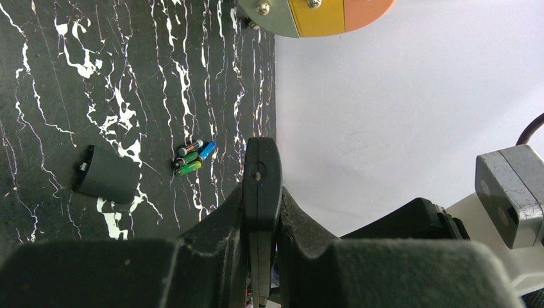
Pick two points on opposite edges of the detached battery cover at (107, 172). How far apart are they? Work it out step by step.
True size ~ 3.8 cm
Endpoints: (101, 197), (113, 153)
Size in pixels = sqrt((113 - 101)**2 + (197 - 153)**2) = 46 px
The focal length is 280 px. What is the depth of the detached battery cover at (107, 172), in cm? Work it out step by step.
Distance from the camera = focal length * true size / size in pixels = 280 * 3.8 / 46 = 23.1 cm
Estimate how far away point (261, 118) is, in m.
0.617
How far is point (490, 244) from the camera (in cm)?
15.9
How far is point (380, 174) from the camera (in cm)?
73.4
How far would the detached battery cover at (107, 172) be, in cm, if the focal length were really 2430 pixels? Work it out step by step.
Distance from the camera = focal length * true size / size in pixels = 2430 * 3.8 / 46 = 200.7 cm
